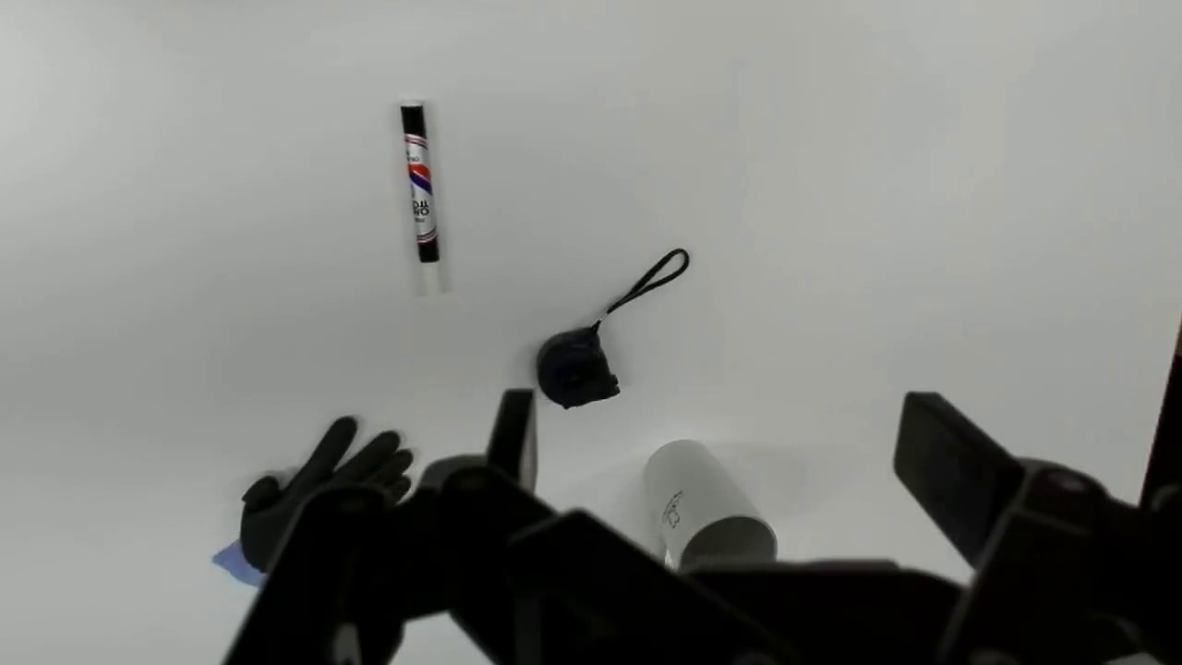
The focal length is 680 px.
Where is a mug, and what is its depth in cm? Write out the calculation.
Position in the image: (697, 490)
Endpoints: (654, 528), (744, 493)
Size in the image = sqrt((744 - 654)**2 + (528 - 493)**2) = 97 px
True size ~ 8.1 cm
Depth = focal length * true size / size in the image = 680 * 8.1 / 97 = 56.8 cm
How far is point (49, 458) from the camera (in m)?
0.533
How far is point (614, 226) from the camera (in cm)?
55.3
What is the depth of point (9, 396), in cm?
51.0
